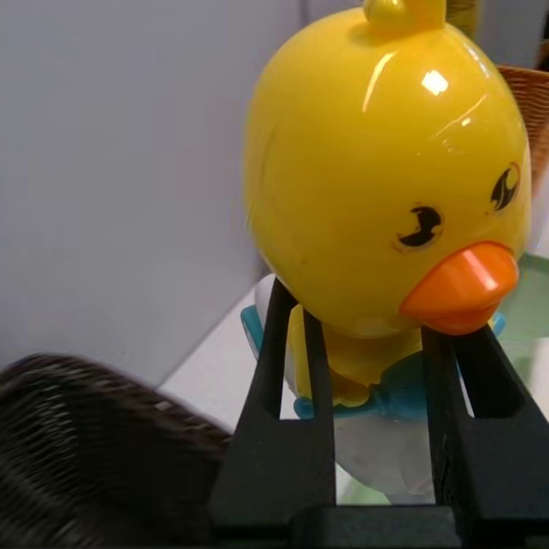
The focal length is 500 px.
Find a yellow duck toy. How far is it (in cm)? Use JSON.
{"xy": [384, 171], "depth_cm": 8.9}
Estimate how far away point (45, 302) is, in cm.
27.9
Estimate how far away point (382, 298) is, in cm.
10.3
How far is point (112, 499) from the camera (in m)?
0.297
